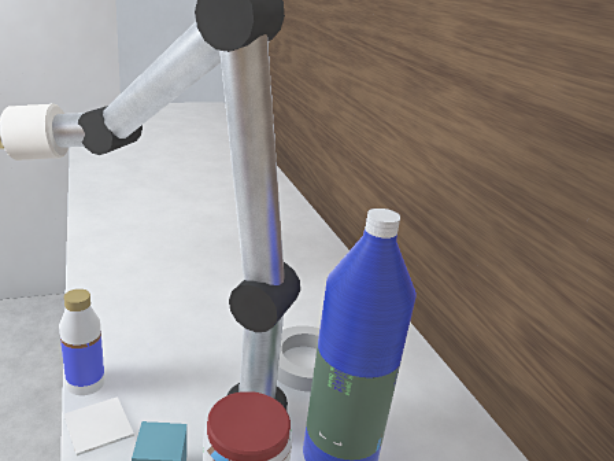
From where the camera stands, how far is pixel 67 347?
2.163 feet

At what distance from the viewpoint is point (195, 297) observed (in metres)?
0.914

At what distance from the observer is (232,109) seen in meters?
0.514

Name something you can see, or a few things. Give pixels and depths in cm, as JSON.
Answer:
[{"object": "cube", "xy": [159, 457], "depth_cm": 56.5}, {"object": "bottle", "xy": [358, 354], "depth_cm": 54.2}]

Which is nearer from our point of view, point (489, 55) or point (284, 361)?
point (284, 361)

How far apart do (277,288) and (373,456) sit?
0.217m

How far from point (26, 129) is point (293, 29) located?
123.0cm

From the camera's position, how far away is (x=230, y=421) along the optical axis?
0.508 meters

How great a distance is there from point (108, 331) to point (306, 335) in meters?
0.292

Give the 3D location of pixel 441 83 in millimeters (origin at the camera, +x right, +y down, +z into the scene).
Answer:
(252, -276, 1071)

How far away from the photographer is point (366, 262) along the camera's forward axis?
20.58 inches

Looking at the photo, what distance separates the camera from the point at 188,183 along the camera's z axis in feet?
4.389

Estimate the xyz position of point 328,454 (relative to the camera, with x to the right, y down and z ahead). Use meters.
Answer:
(0.022, 0.243, 0.609)

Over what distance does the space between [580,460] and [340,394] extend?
1.540 feet

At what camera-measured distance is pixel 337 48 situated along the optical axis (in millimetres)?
1482

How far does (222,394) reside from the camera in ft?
2.376
